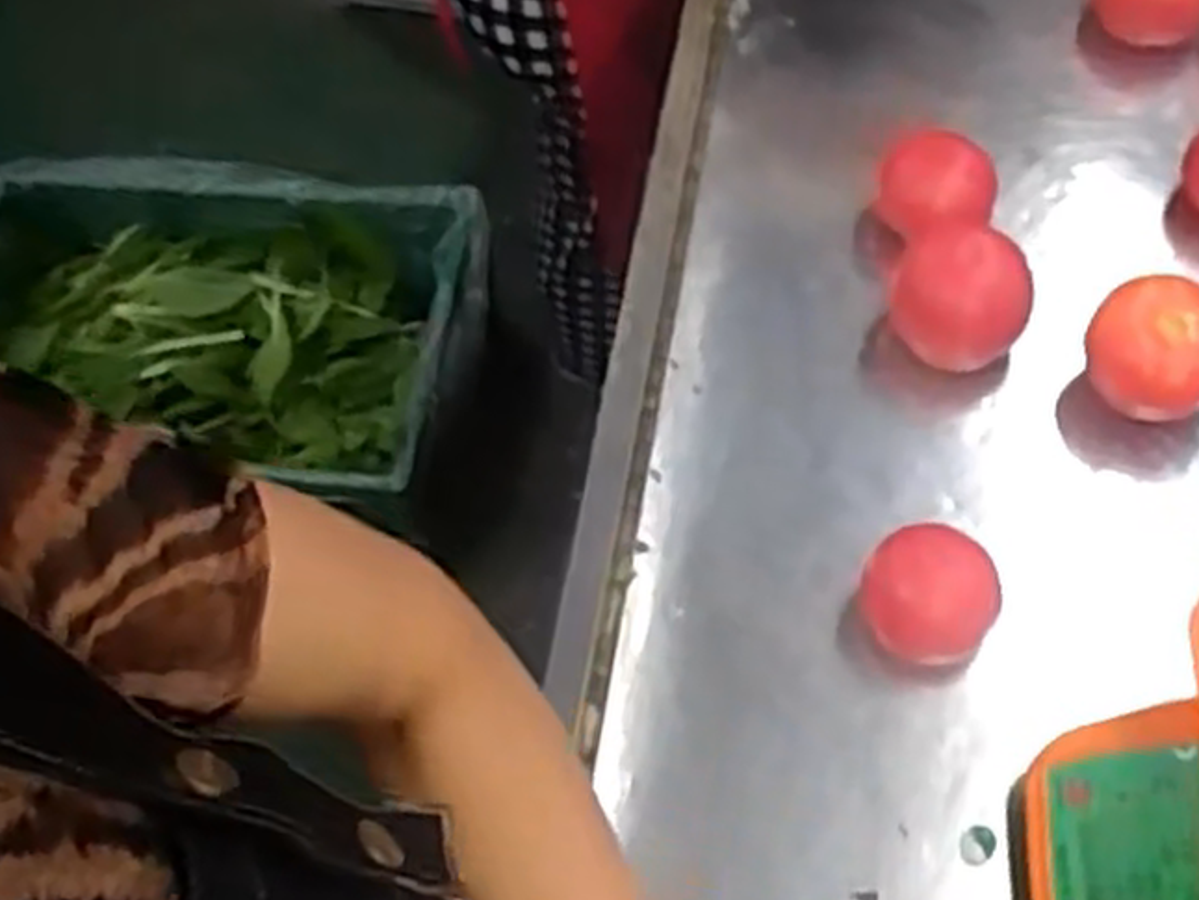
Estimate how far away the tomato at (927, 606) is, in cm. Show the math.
Edge pixels: (927, 522), (927, 673)
Actual span ≈ 7.0 cm
Span in the image = 673 - 522 = 151 px
Focal length ≈ 1380 px
Depth = focal length * actual span / span in the image = 1380 * 7.0 / 151 = 64.0 cm
